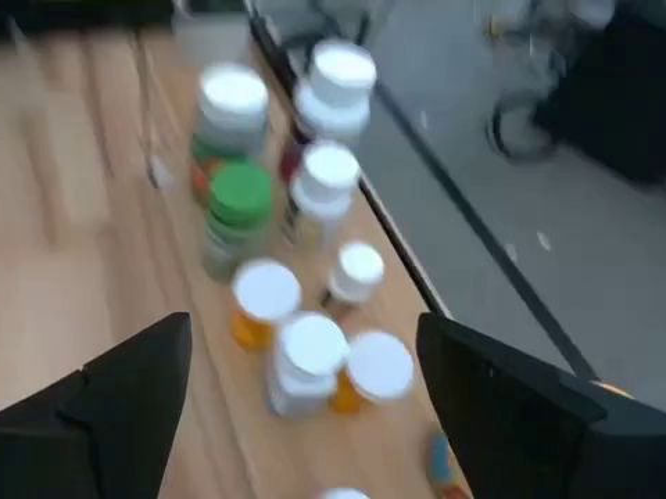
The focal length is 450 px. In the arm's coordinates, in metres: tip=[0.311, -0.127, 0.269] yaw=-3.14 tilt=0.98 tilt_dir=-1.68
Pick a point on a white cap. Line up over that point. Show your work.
White cap: pixel (379, 359)
Going straight down, the gripper lands at: (220, 486)
Offset right in the picture ≈ 0.091 m
Offset up in the picture ≈ 0.062 m
Picture right, in the arm's axes = (cos(yaw), sin(yaw)) = (cos(-3.14), sin(-3.14)) = (-1.000, -0.002)
Picture up, in the arm's axes = (-sin(yaw), cos(yaw)) = (0.002, -1.000)
Move = offset right * picture right + offset up * picture up = 0.091 * (-1.000, -0.002) + 0.062 * (0.002, -1.000) = (-0.091, -0.062) m
Target = tip + move = (0.311, -0.127) + (-0.091, -0.062) = (0.220, -0.189) m
Distance to move = sqrt((-0.091)^2 + (-0.062)^2) = 0.110 m
Lined up already (within 0.02 m)? 0.110 >= 0.02, so no
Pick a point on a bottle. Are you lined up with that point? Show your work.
Bottle: pixel (308, 354)
Going straight down, the gripper lands at: (220, 486)
Offset right in the picture ≈ 0.040 m
Offset up in the picture ≈ 0.056 m
Picture right, in the arm's axes = (cos(yaw), sin(yaw)) = (cos(-3.14), sin(-3.14)) = (-1.000, -0.002)
Picture up, in the arm's axes = (-sin(yaw), cos(yaw)) = (0.002, -1.000)
Move = offset right * picture right + offset up * picture up = 0.040 * (-1.000, -0.002) + 0.056 * (0.002, -1.000) = (-0.040, -0.056) m
Target = tip + move = (0.311, -0.127) + (-0.040, -0.056) = (0.271, -0.183) m
Distance to move = sqrt((-0.040)^2 + (-0.056)^2) = 0.069 m
Lined up (within 0.02 m)? 0.069 >= 0.02, so no
